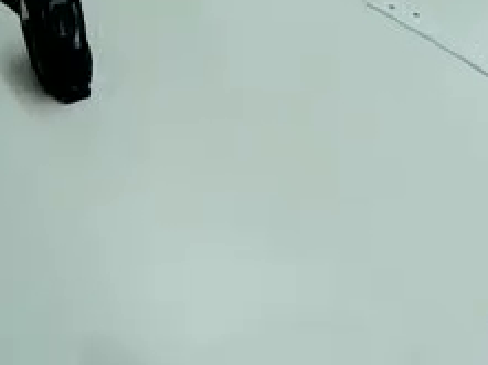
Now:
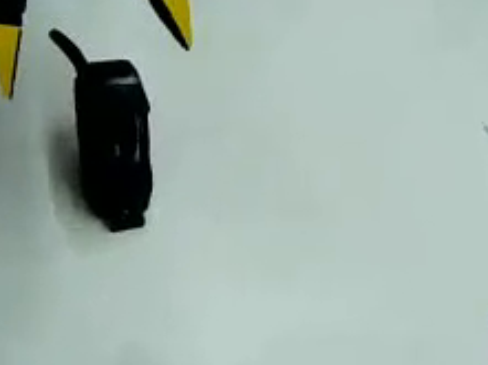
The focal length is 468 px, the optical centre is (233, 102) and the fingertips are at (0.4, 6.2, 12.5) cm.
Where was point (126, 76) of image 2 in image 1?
out of view
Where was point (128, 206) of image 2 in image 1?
[75, 83]
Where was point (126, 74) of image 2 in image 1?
out of view
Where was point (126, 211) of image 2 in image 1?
[75, 87]
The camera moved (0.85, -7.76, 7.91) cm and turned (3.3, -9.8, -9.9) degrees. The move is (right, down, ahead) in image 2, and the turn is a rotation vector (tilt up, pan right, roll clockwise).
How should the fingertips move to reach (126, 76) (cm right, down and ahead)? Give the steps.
In image 1: out of view, so can't triangulate
Estimated depth ≈ 29.2 cm
Right of the camera = (x - centre x) · depth / focal length = (126 - 233) · 29.2 / 468 = -6.7 cm
Down from the camera = (y - centre y) · depth / focal length = (76 - 102) · 29.2 / 468 = -1.6 cm
From the fingertips = (right, down, depth) - fingertips = (-6.7, -1.6, 29.2) - (0.4, 6.2, 12.5) = (-7.1, -7.8, 16.7) cm
Between the fingers? no
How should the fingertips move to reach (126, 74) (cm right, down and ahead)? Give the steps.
In image 1: out of view, so can't triangulate
Estimated depth ≈ 29.4 cm
Right of the camera = (x - centre x) · depth / focal length = (126 - 233) · 29.4 / 468 = -6.7 cm
Down from the camera = (y - centre y) · depth / focal length = (74 - 102) · 29.4 / 468 = -1.8 cm
From the fingertips = (right, down, depth) - fingertips = (-6.7, -1.8, 29.4) - (0.4, 6.2, 12.5) = (-7.1, -8.0, 16.9) cm
Between the fingers? no
